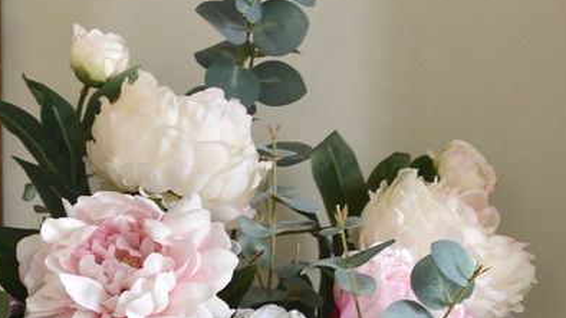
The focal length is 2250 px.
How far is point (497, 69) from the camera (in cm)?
154.4
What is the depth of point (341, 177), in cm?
143.5
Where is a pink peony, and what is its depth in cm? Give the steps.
Pixel: (130, 284)
Opposite edges: (20, 272), (221, 287)
Apparent size = √((221 - 20)² + (287 - 272)²) = 202 px
Real size ≈ 11.2 cm
Distance from the camera = focal length × real size / apparent size = 2250 × 11.2 / 202 = 124.8 cm
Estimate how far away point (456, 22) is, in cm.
154.5
